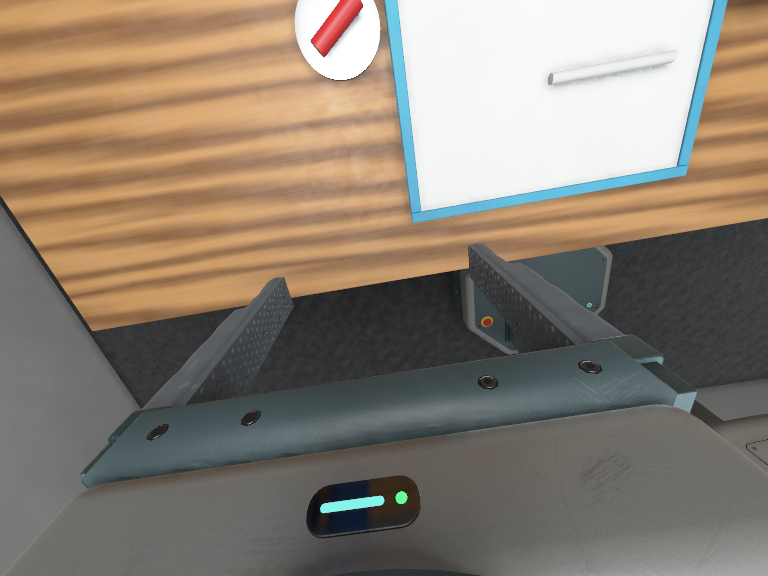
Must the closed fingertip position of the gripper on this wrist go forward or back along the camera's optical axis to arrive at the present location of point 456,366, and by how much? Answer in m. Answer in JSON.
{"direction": "back", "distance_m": 0.131}

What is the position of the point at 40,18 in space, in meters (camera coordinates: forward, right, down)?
(0.406, -0.476, -0.374)

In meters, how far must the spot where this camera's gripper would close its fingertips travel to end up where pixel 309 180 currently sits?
0.365

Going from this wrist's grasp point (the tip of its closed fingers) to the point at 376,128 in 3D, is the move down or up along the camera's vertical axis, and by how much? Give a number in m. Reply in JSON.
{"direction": "up", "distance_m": 0.250}

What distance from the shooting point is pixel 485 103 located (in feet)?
1.503

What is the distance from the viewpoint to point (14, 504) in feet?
3.507

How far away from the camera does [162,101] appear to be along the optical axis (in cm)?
45.0

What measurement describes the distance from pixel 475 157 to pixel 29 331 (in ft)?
5.881

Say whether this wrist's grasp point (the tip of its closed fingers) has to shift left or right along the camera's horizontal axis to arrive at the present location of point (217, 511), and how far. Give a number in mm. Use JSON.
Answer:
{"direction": "left", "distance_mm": 25}

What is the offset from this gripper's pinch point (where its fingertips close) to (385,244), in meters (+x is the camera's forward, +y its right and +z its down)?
(0.345, 0.007, -0.074)

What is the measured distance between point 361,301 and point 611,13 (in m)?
1.168

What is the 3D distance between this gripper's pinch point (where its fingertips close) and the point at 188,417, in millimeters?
146

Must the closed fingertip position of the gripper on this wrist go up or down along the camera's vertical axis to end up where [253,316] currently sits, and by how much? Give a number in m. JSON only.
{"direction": "down", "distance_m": 0.023}

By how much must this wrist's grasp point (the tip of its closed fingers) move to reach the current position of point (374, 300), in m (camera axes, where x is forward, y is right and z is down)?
(1.194, -0.041, 0.068)

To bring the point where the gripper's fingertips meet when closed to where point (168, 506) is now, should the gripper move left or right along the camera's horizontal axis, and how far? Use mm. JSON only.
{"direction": "left", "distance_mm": 36}

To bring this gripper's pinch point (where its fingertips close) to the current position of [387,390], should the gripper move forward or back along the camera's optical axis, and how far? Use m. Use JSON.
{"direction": "back", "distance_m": 0.135}

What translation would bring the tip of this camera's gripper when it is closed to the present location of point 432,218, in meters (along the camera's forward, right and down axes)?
(0.315, 0.091, -0.116)

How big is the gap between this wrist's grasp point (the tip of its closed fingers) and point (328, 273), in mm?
380

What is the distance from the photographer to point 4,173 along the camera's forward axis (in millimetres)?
483

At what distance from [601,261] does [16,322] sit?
2.270m
